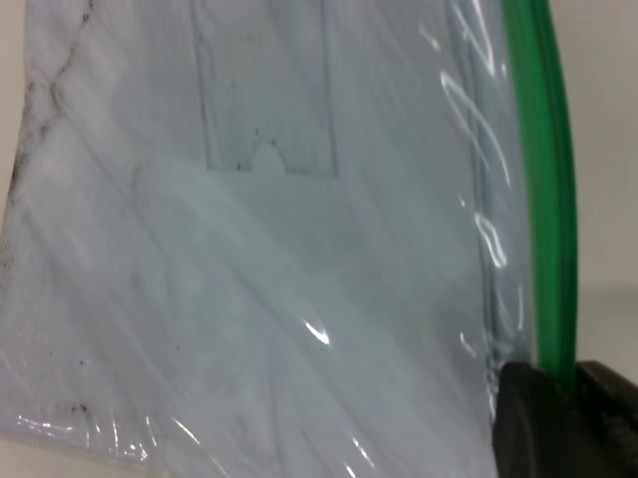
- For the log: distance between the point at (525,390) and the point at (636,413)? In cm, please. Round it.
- about 2 cm
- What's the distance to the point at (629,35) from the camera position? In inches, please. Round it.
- about 8 in
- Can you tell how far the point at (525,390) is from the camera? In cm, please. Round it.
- about 11 cm
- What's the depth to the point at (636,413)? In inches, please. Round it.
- about 4 in
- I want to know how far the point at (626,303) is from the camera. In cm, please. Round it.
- about 20 cm
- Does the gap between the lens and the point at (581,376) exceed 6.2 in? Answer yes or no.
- no
